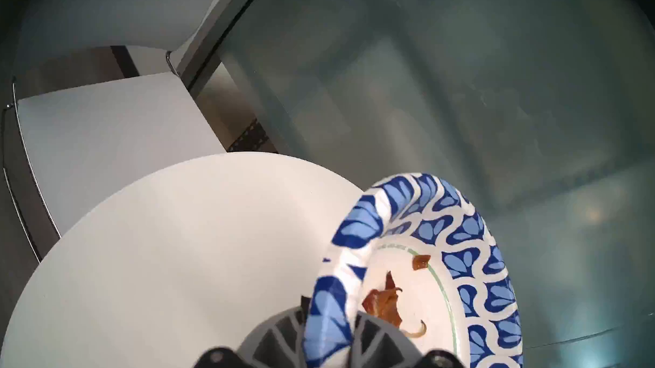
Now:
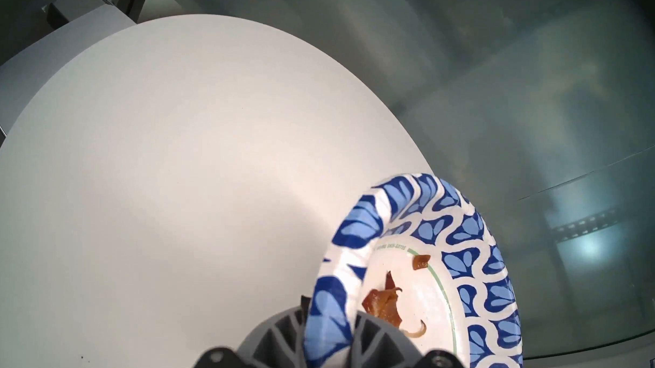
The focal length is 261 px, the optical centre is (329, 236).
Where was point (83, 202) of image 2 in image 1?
[107, 364]
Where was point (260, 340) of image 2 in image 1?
on the gripper
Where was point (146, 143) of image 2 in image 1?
[177, 303]
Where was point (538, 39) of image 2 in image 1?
[572, 205]
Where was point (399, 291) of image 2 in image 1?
moved
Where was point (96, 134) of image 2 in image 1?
[130, 289]
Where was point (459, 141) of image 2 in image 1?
hidden
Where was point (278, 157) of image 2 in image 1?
hidden
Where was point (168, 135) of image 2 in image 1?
[201, 294]
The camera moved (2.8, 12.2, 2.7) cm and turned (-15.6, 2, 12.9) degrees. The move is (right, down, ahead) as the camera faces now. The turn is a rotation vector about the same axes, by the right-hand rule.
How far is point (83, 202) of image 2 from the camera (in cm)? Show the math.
Same point in image 1: (107, 364)
Lens distortion: too large to triangulate
Depth ≈ 17.9 cm
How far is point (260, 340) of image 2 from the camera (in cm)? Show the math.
Same point in image 1: it moves with the camera, so can't triangulate
Depth ≈ 8.8 cm
